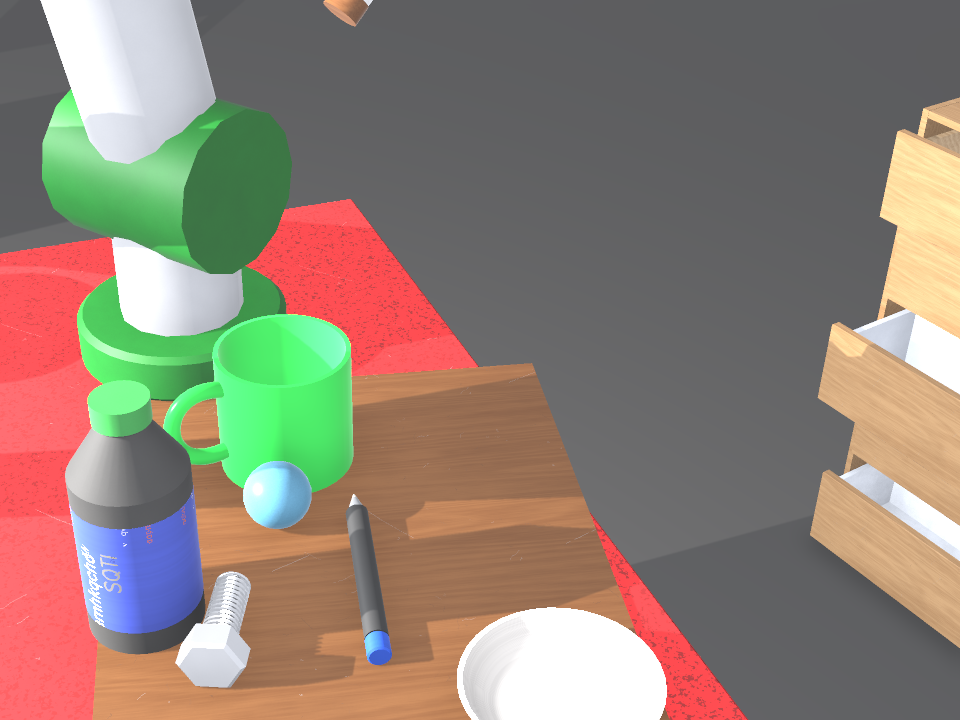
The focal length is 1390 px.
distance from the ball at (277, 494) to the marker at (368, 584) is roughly 7.9 cm
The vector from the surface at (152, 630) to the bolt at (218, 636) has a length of 4.5 cm.
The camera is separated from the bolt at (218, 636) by 70.0 cm.
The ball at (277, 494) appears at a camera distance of 79.5 cm.
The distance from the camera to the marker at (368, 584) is 76.2 cm.
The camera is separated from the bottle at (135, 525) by 68.5 cm.
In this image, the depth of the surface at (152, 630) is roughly 72.4 cm.
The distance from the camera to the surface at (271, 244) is 112.1 cm.
